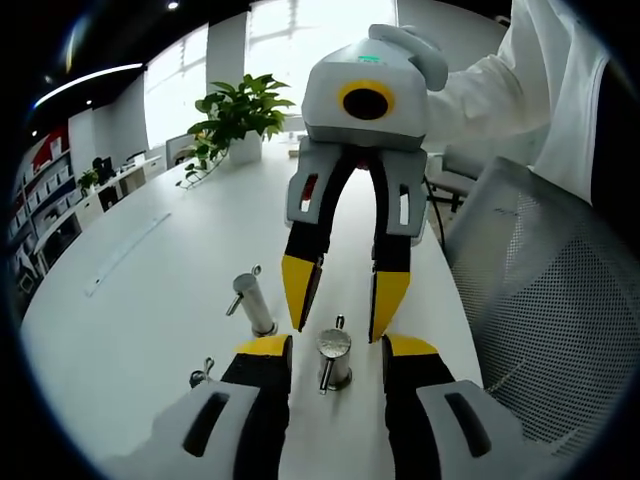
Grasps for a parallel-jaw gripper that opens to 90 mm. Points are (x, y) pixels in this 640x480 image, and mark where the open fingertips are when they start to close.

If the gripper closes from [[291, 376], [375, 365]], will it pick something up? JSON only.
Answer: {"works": true}

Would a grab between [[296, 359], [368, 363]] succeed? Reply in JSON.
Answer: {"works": true}

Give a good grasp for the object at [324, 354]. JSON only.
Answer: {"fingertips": [[302, 373], [363, 369]]}

